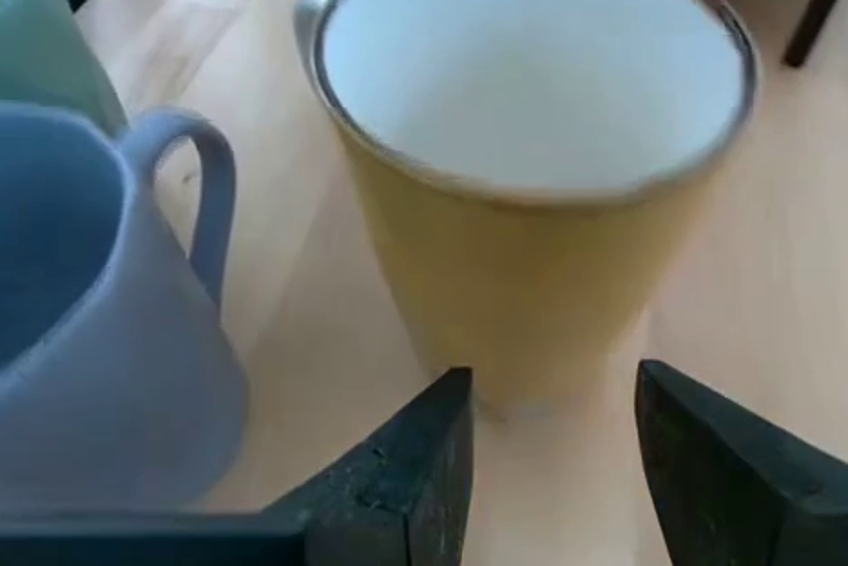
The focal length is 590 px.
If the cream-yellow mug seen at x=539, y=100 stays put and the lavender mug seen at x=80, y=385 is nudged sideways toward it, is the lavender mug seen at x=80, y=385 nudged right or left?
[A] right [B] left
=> [A] right
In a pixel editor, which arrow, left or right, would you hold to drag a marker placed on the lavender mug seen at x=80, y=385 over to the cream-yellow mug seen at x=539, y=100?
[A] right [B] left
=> [A] right
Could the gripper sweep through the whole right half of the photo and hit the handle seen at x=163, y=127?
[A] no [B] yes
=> [A] no
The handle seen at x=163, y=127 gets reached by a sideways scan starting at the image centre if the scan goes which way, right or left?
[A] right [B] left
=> [B] left
